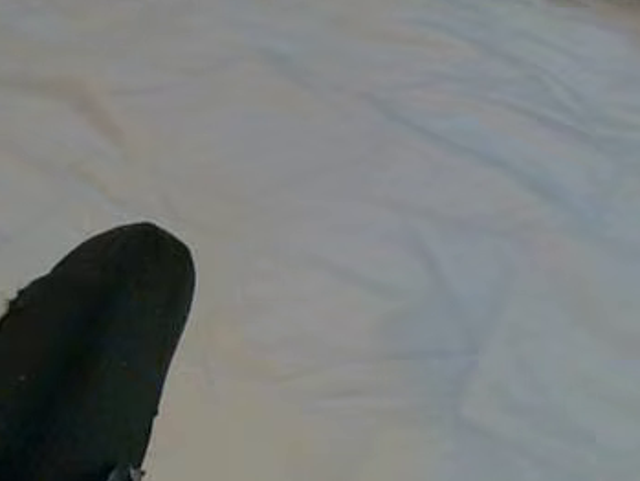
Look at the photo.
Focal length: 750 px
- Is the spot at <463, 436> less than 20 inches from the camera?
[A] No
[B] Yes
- [B] Yes
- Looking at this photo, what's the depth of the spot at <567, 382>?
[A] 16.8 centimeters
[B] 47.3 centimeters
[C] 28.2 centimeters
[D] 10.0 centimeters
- [C] 28.2 centimeters
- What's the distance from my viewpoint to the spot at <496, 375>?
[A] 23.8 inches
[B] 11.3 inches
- [B] 11.3 inches
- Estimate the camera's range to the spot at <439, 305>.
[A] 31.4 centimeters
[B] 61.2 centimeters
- [A] 31.4 centimeters
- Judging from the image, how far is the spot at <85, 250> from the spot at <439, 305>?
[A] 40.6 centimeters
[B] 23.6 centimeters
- [B] 23.6 centimeters
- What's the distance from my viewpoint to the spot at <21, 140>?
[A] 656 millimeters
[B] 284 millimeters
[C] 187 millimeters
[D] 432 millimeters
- [D] 432 millimeters
